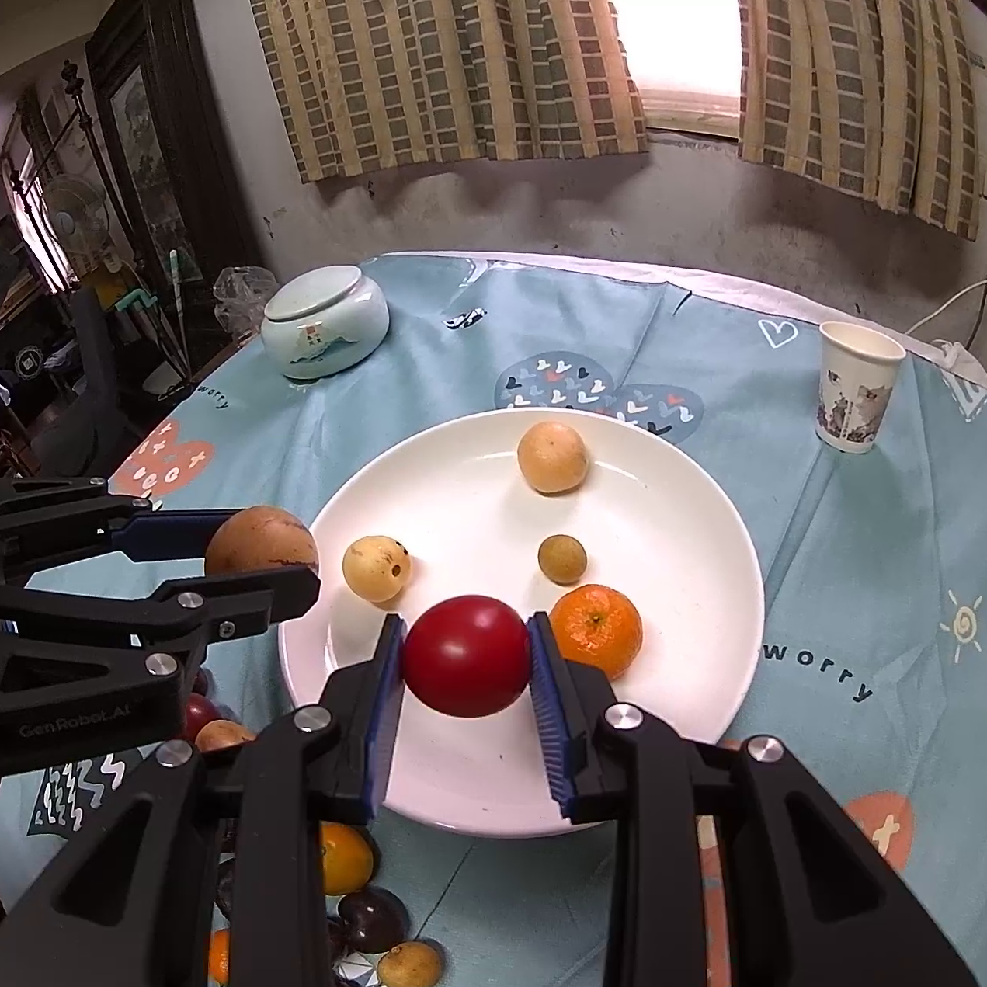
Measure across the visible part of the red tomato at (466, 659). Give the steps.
Real span ≈ 2.9 cm
Edges: (466, 596), (466, 717)
Span in pixels = 717 − 596 = 121 px
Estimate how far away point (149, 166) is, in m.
1.001
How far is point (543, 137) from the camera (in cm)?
68.7
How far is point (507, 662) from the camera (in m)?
0.103
